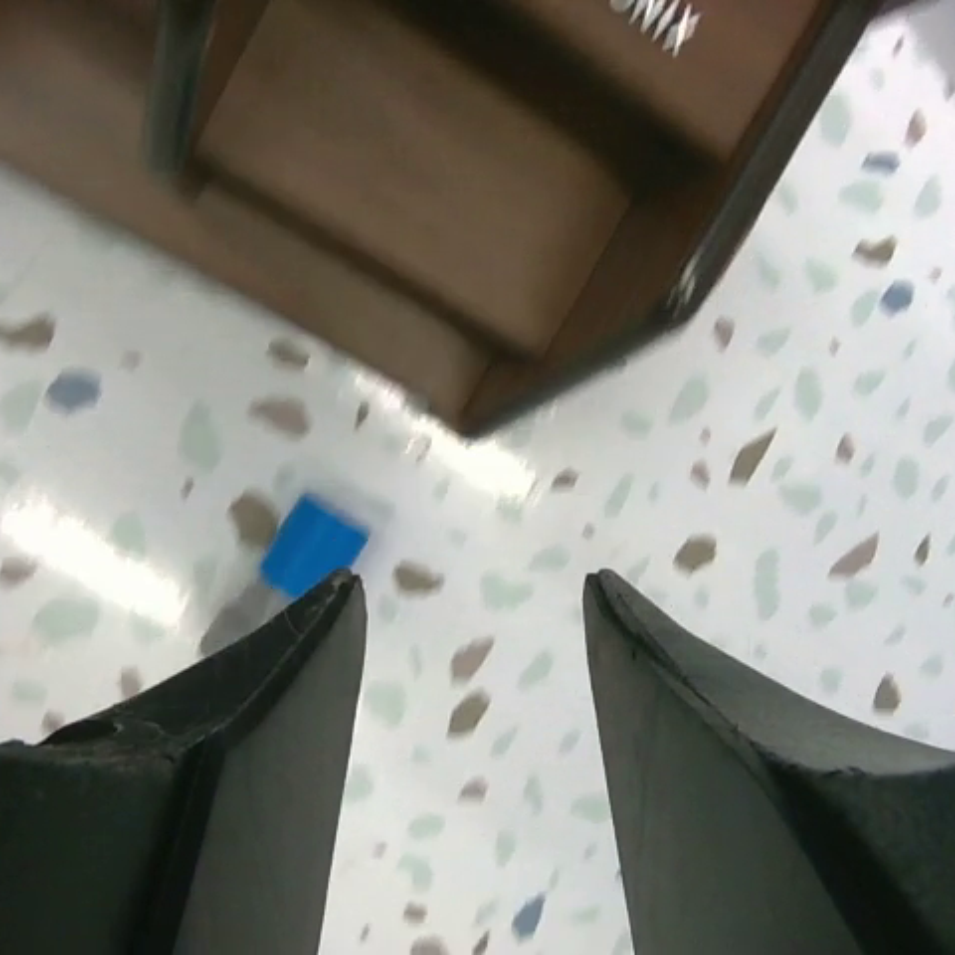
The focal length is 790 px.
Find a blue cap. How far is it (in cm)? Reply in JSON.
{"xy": [319, 542], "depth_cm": 26.5}
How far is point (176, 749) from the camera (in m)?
0.066
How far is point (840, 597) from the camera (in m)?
0.346
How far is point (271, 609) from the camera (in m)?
0.280
